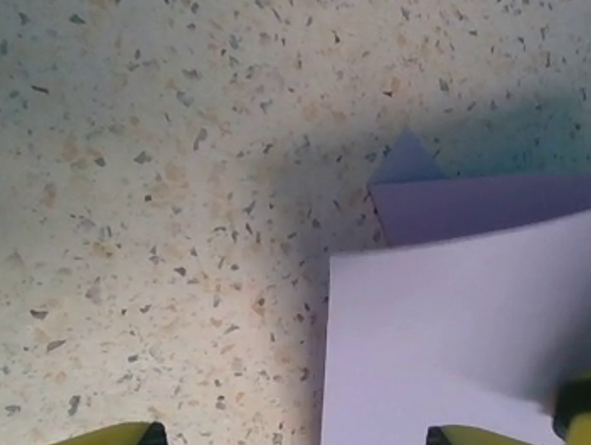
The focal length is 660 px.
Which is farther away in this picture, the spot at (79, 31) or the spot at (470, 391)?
The spot at (470, 391).

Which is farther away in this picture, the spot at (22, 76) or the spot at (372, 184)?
The spot at (372, 184).

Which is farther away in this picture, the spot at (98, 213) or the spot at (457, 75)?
The spot at (457, 75).

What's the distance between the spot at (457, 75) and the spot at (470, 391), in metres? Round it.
0.09 meters.

